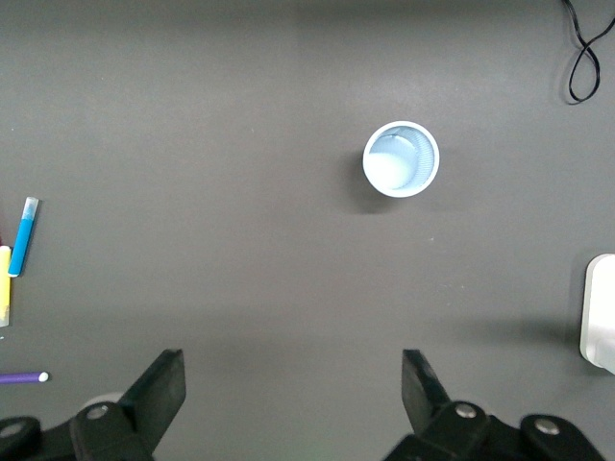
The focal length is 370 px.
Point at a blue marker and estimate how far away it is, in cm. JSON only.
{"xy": [24, 230], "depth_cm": 57.6}
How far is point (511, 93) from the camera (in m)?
0.518
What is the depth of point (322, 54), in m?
0.528
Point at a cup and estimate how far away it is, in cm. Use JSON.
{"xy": [402, 153], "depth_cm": 52.7}
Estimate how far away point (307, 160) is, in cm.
54.8
